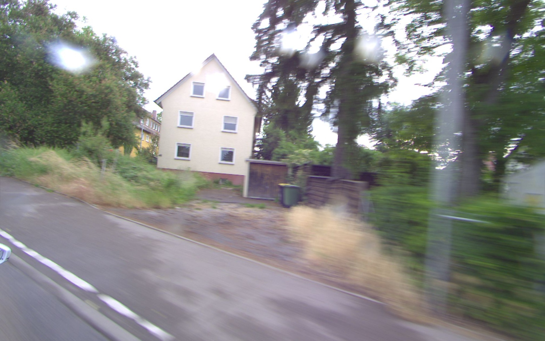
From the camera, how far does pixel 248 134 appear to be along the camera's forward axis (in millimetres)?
24961

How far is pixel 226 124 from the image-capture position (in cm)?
2738

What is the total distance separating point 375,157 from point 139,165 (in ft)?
40.8

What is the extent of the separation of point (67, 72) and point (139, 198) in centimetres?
1051

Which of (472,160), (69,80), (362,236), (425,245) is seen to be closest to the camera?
(425,245)

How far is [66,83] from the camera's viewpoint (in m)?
15.0

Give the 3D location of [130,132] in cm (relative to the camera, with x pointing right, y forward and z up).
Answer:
(-945, 1846, 290)

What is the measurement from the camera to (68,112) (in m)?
15.3

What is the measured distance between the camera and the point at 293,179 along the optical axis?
15.6m

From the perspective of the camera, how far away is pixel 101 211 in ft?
23.5

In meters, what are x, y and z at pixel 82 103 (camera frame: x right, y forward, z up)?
(-10.47, 15.35, 3.94)

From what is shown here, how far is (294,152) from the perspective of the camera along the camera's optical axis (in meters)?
18.9

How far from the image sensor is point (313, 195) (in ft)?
40.1

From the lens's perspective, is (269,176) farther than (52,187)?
Yes

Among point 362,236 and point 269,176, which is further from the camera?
point 269,176

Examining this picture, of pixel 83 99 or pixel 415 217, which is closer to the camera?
pixel 415 217

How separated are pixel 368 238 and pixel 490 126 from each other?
515 cm

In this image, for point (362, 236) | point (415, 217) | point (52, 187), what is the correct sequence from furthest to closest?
1. point (52, 187)
2. point (362, 236)
3. point (415, 217)

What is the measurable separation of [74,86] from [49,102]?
268cm

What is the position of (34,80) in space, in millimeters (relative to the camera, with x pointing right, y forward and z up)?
(-13207, 15464, 5169)

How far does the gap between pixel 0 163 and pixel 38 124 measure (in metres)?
4.09

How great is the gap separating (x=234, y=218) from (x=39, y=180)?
6728mm

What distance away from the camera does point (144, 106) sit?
70.3 ft
